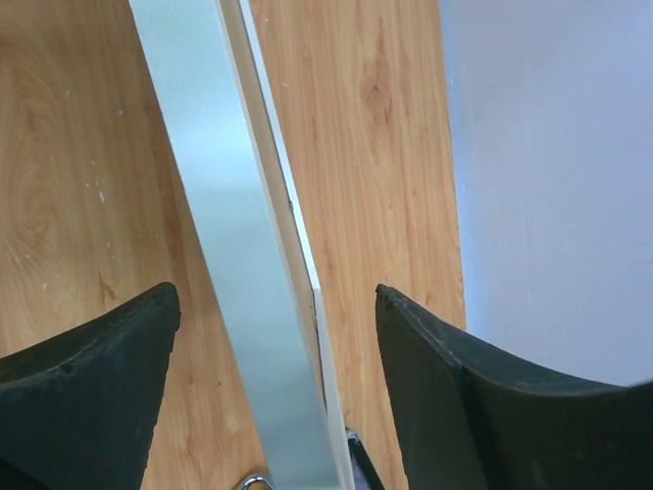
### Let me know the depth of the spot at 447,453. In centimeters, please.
Depth: 8.4 centimeters.

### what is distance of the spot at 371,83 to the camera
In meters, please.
Approximately 0.536 meters.

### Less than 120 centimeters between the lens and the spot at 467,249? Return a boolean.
True

